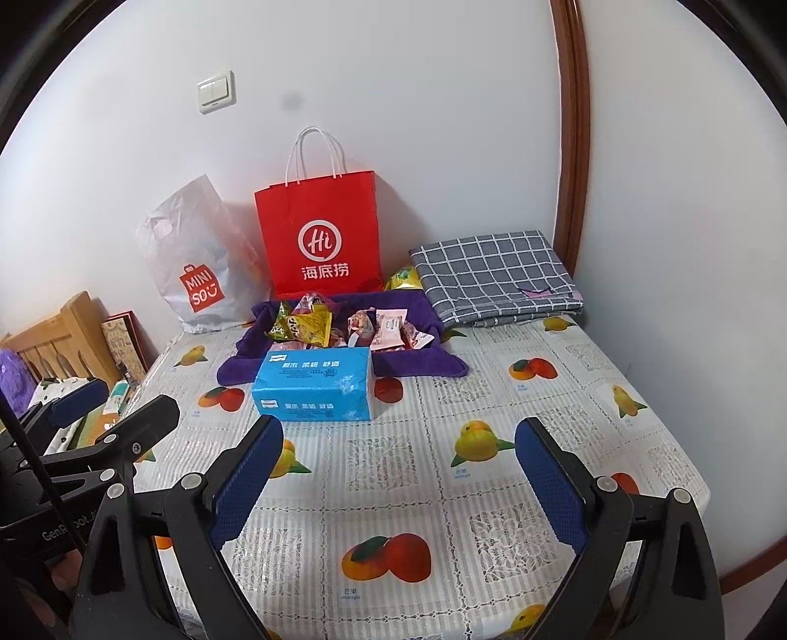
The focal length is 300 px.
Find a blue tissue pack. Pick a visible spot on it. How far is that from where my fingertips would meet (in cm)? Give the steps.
Where the fingertips would meet: pixel (401, 418), depth ≈ 12.9 cm
Blue tissue pack: pixel (310, 385), depth ≈ 35.2 cm
Forward = object depth − fingertip depth = 35.2 − 12.9 = 22.3 cm
Right of the fingertips ≈ -10.9 cm
Down from the fingertips ≈ 2.4 cm
Distance = √(forward² + right² + down²) = √(22.3² + (-10.9)² + 2.4²) = 24.9 cm
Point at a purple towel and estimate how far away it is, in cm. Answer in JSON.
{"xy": [430, 361], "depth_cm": 43.6}
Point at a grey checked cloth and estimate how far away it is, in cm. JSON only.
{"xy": [476, 281], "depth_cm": 60.7}
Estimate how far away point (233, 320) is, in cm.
58.9
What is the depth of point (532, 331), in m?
0.530
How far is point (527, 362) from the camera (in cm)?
45.3
